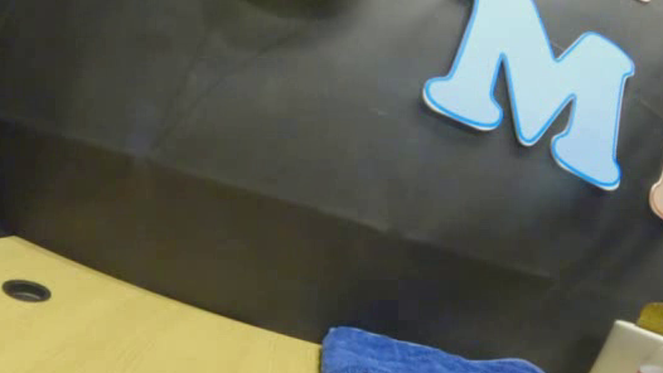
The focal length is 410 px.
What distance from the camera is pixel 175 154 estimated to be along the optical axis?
1.601 feet

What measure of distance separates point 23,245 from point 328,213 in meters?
0.452

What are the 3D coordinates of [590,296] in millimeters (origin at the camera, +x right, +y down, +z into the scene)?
(435, 196, 550)

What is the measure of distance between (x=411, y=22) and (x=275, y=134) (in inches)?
10.85

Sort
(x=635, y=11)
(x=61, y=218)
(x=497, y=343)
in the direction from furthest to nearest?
(x=635, y=11), (x=497, y=343), (x=61, y=218)

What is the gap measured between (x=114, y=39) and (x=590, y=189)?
763 mm

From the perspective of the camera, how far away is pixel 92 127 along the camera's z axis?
1.554ft

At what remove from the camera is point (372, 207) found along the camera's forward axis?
0.517m

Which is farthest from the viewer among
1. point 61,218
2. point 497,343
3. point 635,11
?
point 635,11

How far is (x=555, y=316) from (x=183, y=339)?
21.63 inches

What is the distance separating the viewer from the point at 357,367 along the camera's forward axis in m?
0.364

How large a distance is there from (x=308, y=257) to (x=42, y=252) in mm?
387

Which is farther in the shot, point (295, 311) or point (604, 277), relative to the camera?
point (604, 277)

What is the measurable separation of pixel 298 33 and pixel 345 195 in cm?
26.2

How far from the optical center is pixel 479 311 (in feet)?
1.738

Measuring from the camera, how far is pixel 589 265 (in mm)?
551

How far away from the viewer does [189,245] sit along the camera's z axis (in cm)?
49.2

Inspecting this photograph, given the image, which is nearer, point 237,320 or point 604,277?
point 237,320

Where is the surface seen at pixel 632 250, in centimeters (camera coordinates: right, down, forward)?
(53.5, 10.8, 56.5)

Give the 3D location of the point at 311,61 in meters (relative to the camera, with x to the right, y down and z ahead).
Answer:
(-0.028, -0.192, 0.517)

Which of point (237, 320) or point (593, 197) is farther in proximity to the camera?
point (593, 197)

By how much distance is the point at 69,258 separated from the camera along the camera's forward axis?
1.576 ft

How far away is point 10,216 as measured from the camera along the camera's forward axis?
46.7cm
